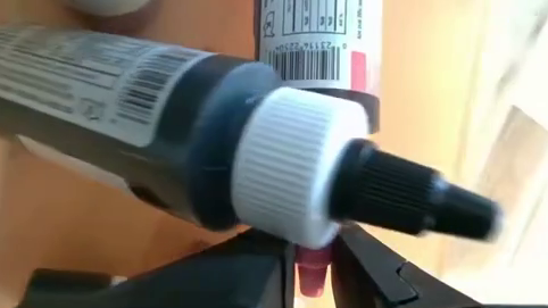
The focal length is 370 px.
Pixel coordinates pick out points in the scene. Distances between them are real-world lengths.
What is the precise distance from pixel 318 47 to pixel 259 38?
1.6 centimetres

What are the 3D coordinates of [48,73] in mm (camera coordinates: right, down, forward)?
(-54, -19, 88)

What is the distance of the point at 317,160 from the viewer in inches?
2.60

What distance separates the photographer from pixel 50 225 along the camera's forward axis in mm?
121

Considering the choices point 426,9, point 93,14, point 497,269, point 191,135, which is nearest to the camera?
point 191,135

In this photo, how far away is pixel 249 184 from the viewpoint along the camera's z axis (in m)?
0.070

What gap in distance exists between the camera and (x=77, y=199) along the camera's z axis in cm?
12.4

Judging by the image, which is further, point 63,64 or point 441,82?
point 441,82

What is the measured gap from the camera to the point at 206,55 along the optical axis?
0.262 ft

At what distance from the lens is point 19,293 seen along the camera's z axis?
12.0 cm

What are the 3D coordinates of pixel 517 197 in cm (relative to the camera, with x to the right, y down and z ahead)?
(13.0, 2.3, 19.2)

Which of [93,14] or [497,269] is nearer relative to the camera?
[93,14]

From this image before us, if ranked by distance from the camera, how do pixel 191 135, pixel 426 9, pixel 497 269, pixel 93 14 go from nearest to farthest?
pixel 191 135
pixel 93 14
pixel 426 9
pixel 497 269

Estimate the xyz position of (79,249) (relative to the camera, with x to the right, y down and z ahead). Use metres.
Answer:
(-0.066, 0.032, 0.125)

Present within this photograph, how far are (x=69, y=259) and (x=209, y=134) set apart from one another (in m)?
0.088

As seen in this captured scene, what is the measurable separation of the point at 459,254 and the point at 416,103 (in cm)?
7.9

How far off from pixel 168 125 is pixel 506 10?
0.186 meters

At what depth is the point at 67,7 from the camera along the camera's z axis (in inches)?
4.67

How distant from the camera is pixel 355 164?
0.224 feet

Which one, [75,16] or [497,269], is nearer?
[75,16]

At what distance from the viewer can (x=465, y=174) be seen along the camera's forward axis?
17.9 centimetres

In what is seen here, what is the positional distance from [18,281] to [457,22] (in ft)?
0.671
